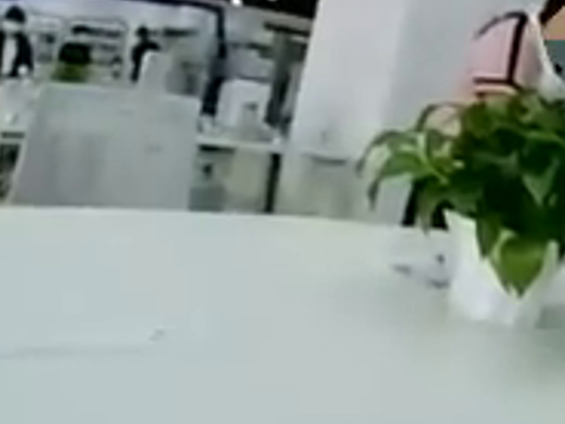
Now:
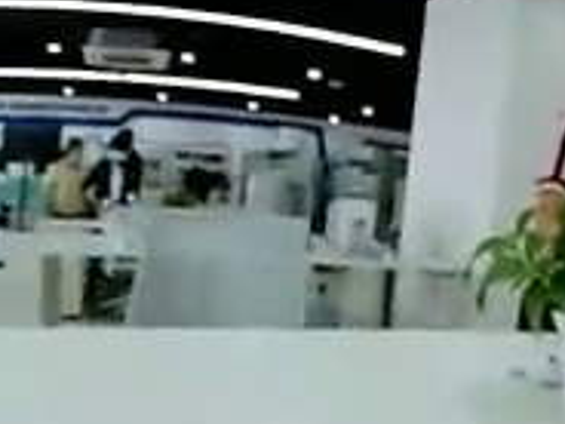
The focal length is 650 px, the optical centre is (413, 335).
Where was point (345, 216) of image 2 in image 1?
[237, 98]
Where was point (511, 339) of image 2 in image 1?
[396, 234]
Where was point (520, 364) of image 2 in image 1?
[406, 260]
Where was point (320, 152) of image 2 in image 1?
[219, 32]
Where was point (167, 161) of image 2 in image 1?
[63, 35]
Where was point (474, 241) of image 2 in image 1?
[370, 133]
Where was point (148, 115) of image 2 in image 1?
out of view
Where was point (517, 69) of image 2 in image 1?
out of view
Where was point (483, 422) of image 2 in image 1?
[369, 320]
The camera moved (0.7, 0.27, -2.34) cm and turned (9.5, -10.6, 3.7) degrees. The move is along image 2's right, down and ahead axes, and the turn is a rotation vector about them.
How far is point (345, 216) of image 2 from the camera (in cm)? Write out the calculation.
Same point in image 1: (237, 98)
Lens distortion: too large to triangulate
Depth ≈ 357.1 cm
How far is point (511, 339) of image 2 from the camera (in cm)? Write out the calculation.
Same point in image 1: (396, 234)
Lens distortion: small
Without the rotation = (396, 234) rotated by (-9.5, 10.6, -3.7) degrees = (514, 340)
Shift in x = 514 − 511 = 3 px, too small to triangulate
Depth ≈ 132.4 cm
